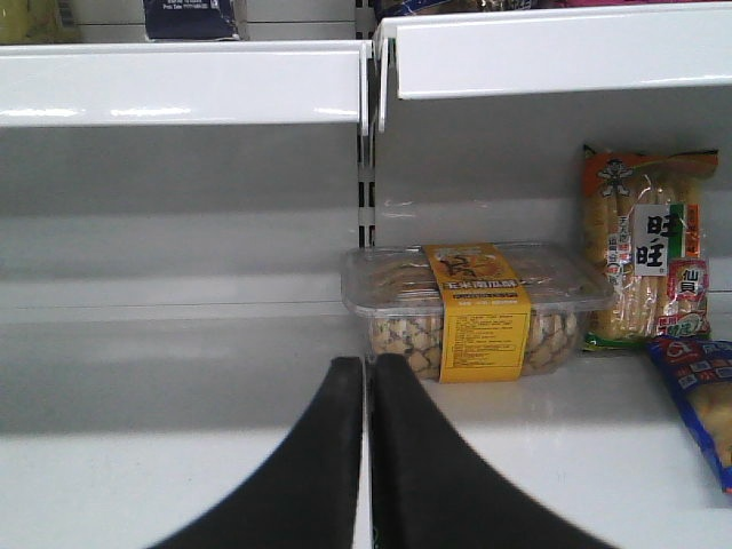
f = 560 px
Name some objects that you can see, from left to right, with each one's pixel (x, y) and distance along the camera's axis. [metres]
1. clear plastic food container: [395, 289], 0.513 m
2. rice cracker bag: [643, 219], 0.558 m
3. blue snack bag: [697, 374], 0.477 m

